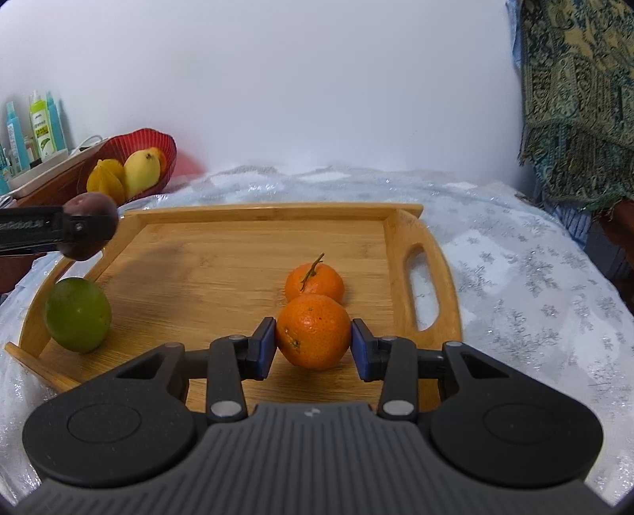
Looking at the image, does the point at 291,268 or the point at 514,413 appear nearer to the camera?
the point at 514,413

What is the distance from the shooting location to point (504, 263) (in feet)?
0.81

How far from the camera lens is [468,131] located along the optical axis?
0.50 m

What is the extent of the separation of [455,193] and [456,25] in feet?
1.13

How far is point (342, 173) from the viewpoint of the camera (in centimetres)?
52.4

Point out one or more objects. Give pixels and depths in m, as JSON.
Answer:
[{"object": "soft tangerine", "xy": [313, 331], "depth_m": 0.122}]

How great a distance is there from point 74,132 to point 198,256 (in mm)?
719

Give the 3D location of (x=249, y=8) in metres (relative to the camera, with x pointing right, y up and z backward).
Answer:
(-0.125, 0.467, -0.410)

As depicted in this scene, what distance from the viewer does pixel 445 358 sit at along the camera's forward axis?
0.08 metres

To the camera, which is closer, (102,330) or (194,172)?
(102,330)

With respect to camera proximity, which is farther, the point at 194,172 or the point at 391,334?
the point at 194,172

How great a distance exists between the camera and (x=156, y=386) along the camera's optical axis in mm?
60

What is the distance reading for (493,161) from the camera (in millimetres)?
528

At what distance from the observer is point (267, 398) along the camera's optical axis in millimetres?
153

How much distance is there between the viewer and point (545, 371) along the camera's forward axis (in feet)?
0.48

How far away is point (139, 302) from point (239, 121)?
45.5 cm

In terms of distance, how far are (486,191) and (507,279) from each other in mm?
252

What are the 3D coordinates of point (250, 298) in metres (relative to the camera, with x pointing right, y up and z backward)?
(-0.050, -0.035, -0.223)
